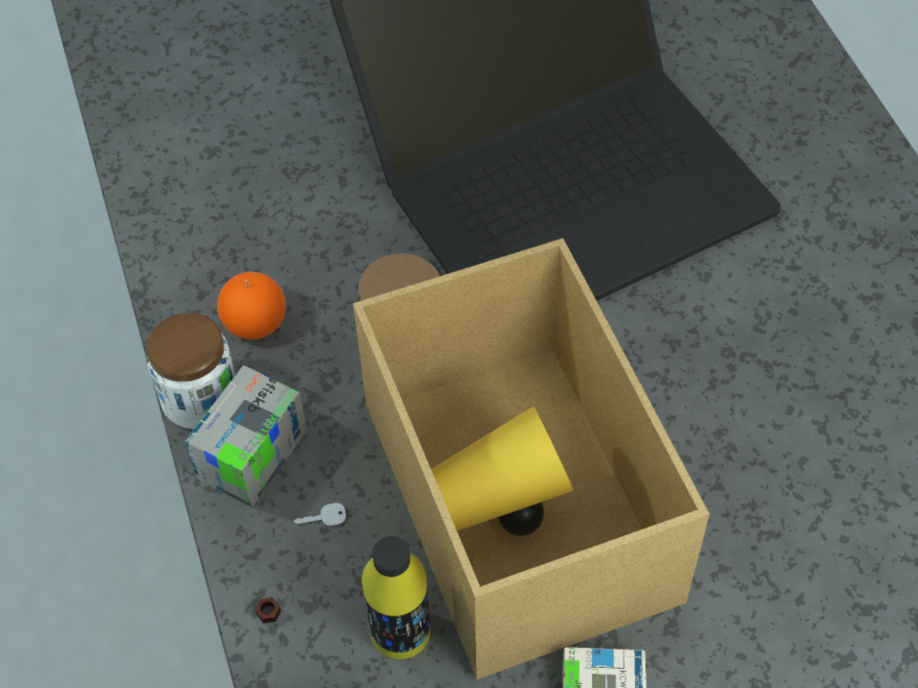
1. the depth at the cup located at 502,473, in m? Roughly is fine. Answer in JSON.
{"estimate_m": 1.3}
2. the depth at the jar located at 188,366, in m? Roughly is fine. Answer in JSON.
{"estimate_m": 1.4}
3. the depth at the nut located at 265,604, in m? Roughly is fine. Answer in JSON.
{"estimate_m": 1.3}
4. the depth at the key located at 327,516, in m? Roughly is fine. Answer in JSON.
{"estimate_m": 1.4}
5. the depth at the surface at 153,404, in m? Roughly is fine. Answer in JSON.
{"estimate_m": 2.4}
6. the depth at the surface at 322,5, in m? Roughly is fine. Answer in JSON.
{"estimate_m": 1.8}
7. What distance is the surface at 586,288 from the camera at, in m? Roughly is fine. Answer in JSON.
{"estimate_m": 1.3}
